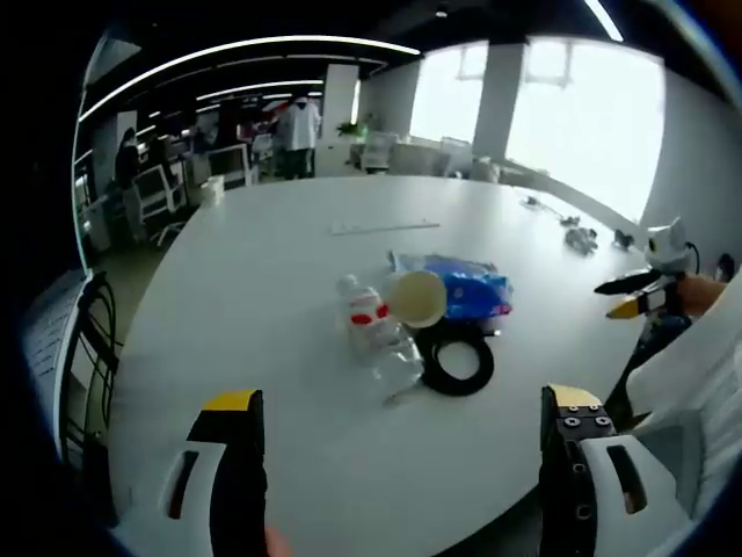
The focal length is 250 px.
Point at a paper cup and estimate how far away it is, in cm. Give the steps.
Position in the image: (415, 301)
Endpoints: (416, 272), (416, 327)
Size in pixels = 327 - 272 = 55 px
Actual size ≈ 6.8 cm
Distance = focal length · actual size / size in pixels = 250 · 6.8 / 55 = 30.9 cm
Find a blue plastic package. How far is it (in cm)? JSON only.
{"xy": [478, 293], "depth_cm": 36.9}
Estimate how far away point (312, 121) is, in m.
2.16
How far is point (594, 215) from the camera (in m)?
1.67
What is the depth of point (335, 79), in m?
3.80
